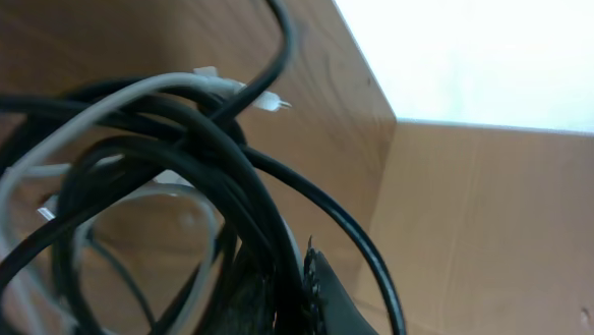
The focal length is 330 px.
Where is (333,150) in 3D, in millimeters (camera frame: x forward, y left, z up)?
(499, -54, 26)

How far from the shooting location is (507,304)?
58.7cm

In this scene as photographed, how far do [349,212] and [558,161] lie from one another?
38.6 cm

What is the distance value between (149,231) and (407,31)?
0.42 m

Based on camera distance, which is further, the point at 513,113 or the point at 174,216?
the point at 513,113

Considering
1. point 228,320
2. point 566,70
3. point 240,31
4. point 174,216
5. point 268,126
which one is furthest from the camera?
point 566,70

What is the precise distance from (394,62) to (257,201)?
52.1 centimetres

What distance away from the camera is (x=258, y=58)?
321 mm

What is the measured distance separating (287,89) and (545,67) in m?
0.38

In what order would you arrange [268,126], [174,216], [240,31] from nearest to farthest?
1. [174,216]
2. [240,31]
3. [268,126]

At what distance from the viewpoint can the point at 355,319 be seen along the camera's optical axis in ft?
0.21

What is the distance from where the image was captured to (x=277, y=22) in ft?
1.10

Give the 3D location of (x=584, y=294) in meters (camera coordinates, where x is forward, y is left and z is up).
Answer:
(0.548, -0.461, -0.204)

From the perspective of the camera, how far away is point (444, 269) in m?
0.64

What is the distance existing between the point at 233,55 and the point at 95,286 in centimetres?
20.9

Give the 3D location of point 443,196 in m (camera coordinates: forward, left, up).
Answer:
(0.667, -0.292, -0.056)

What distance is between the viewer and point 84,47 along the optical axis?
185 millimetres

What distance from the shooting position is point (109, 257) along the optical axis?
22.0 centimetres

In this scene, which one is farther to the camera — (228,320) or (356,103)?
(356,103)

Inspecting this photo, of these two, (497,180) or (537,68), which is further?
(497,180)

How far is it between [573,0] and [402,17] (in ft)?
0.59

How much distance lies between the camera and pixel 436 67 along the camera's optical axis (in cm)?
53.6

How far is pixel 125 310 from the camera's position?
0.24m
